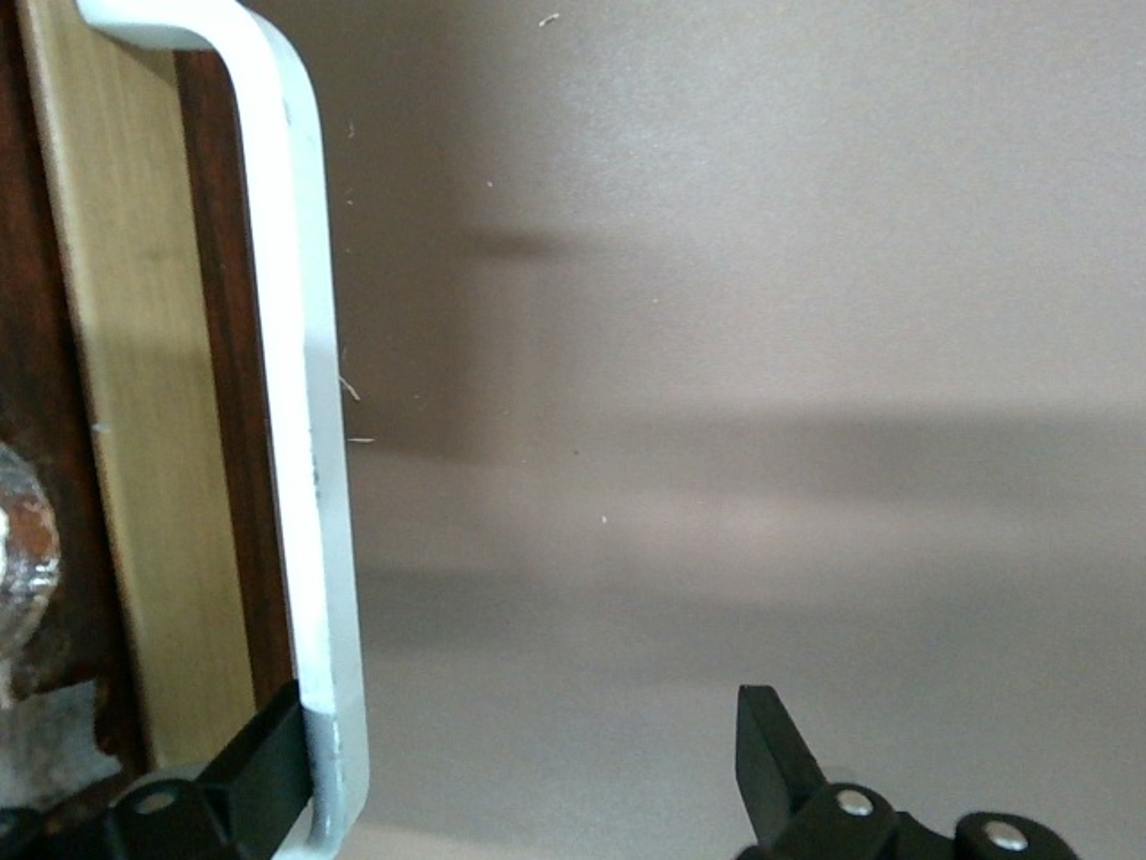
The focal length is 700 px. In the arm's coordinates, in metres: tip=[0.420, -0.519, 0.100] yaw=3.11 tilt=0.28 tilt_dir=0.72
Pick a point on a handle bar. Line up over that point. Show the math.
Handle bar: at (296, 357)
Spot straight below the gripper: (610, 521)
Gap right in the picture ≈ -0.031 m
Gap up in the picture ≈ 0.086 m
Picture right, in the arm's axes = (cos(yaw), sin(yaw)) = (cos(3.11), sin(3.11)) = (-1.000, 0.032)
Picture up, in the arm's axes = (-sin(yaw), cos(yaw)) = (-0.032, -1.000)
Move = gap right · picture right + gap up · picture up = -0.031 · (-1.000, 0.032) + 0.086 · (-0.032, -1.000) = (0.028, -0.087) m
Target = tip + move = (0.420, -0.519) + (0.028, -0.087) = (0.448, -0.606) m
Distance to move = √(0.028² + (-0.087)²) = 0.091 m
Lined up already (within 0.02 m)? 0.091 ≥ 0.02, so no
